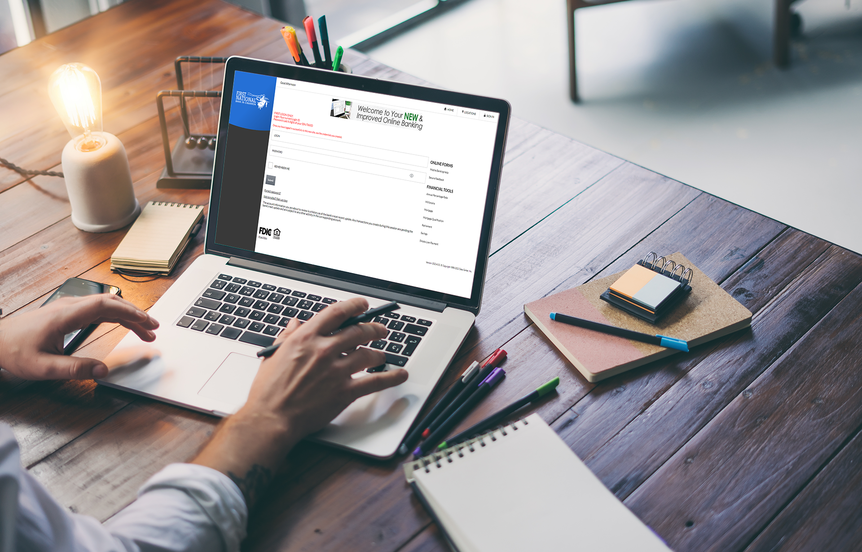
what's the real distance pixel (592, 278) to the laptop near (330, 236)
a) 15.5cm b) 48.2cm c) 27.4cm
c)
please estimate depth for the laptop near (330, 236)
a) 83.8cm b) 46.9cm c) 26.2cm
a)
Could you estimate how far the tan notebook near (622, 351) is from the camera?
a) 164.5cm b) 78.2cm
b)
